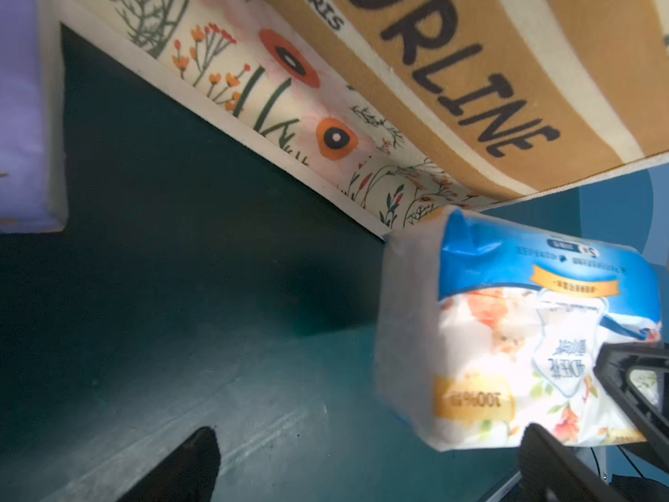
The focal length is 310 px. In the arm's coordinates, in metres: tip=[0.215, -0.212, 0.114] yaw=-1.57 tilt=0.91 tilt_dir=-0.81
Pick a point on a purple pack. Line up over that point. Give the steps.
Purple pack: at (10, 70)
Going straight down, the gripper lands at: (244, 354)
Error right in the picture ≈ -0.085 m
Error up in the picture ≈ 0.088 m
Picture right, in the arm's axes = (cos(yaw), sin(yaw)) = (cos(-1.57), sin(-1.57)) = (0.001, -1.000)
Picture up, in the arm's axes = (-sin(yaw), cos(yaw)) = (1.000, 0.001)
Move = error right · picture right + error up · picture up = -0.085 · (0.001, -1.000) + 0.088 · (1.000, 0.001) = (0.088, 0.085) m
Target = tip + move = (0.215, -0.212) + (0.088, 0.085) = (0.303, -0.127) m
Length of the move = √(0.088² + 0.085²) = 0.122 m
Lined up already (within 0.02 m)? 0.122 ≥ 0.02, so no
